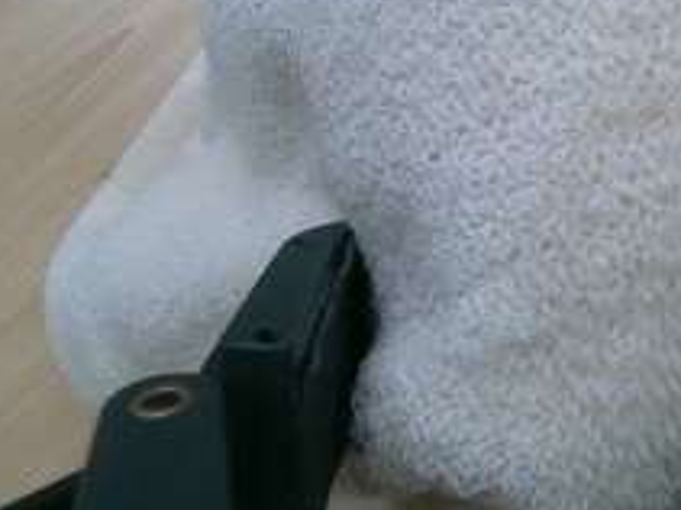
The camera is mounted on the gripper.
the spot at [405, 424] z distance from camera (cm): 8.2
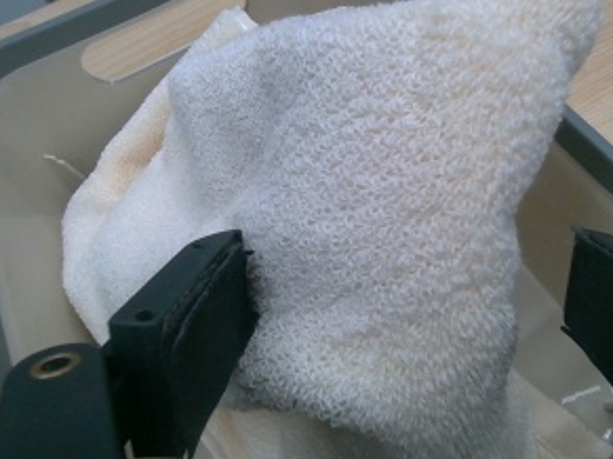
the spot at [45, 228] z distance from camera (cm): 21.9
